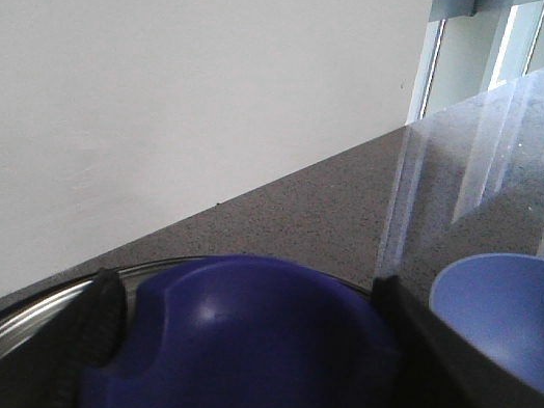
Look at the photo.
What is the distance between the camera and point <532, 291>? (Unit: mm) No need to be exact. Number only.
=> 387
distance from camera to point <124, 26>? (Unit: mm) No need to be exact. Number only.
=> 358
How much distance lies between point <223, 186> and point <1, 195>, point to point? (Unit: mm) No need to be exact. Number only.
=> 216
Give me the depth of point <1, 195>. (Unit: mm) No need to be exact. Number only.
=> 348
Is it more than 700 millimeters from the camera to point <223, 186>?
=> No.
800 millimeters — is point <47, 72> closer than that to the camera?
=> Yes.
